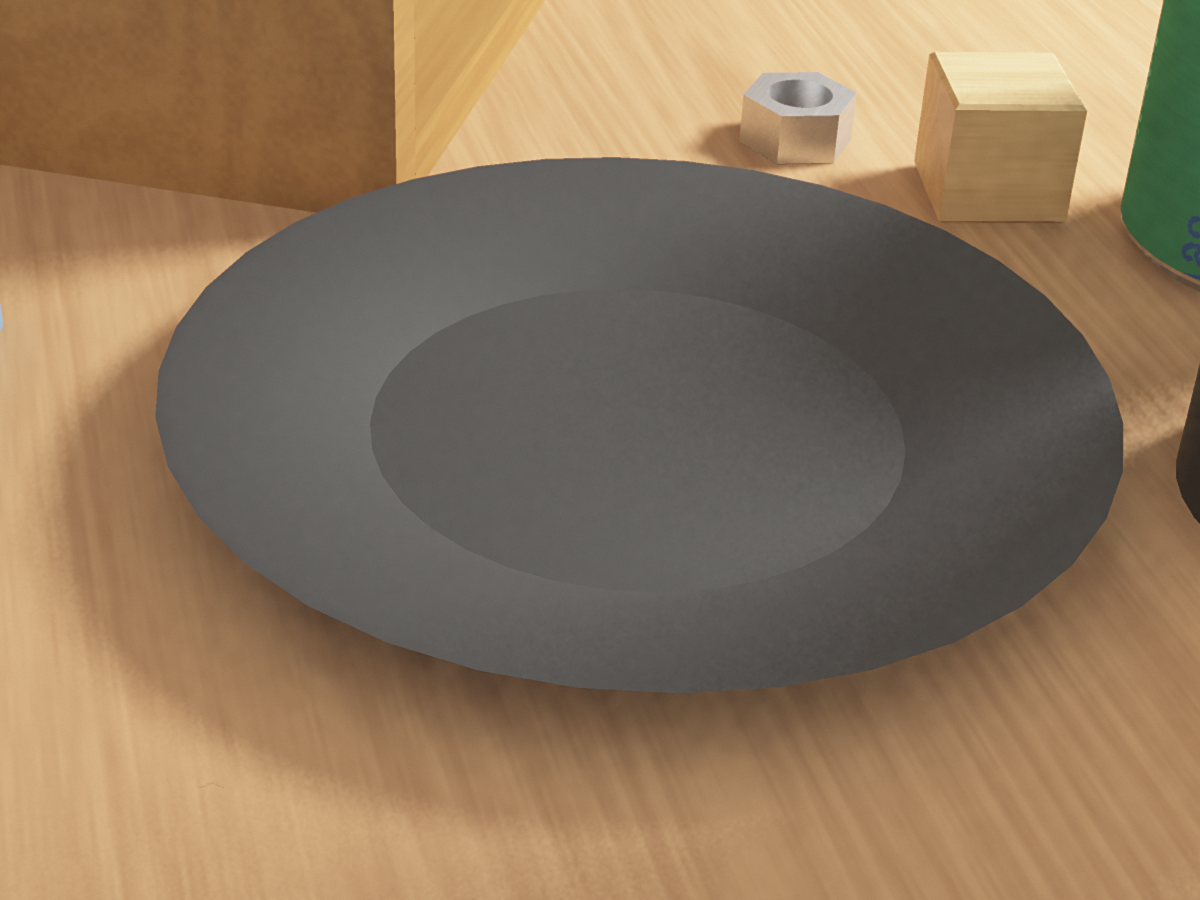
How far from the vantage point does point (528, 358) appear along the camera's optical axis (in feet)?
1.439

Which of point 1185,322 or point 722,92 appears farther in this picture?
point 722,92

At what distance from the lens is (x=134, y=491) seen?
401mm

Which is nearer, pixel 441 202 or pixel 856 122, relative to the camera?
pixel 441 202

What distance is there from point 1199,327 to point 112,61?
25.8 cm

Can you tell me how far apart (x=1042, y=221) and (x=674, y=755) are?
8.41 inches

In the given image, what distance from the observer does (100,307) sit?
45.6 centimetres

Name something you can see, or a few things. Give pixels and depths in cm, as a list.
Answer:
- plate [639,424]: 42.0 cm
- block [999,137]: 49.1 cm

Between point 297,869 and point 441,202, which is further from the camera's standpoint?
point 441,202

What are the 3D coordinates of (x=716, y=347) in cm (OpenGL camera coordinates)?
(2.5, 2.2, -44.5)

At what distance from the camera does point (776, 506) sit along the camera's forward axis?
1.308 ft

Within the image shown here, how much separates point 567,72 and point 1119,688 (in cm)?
26.8

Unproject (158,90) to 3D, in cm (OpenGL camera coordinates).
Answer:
(-10.4, 8.4, -48.7)

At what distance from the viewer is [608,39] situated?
23.07 inches

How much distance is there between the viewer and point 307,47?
0.472m

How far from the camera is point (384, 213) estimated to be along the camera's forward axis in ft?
1.529

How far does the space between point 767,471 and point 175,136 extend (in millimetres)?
177

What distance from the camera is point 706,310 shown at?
458 millimetres
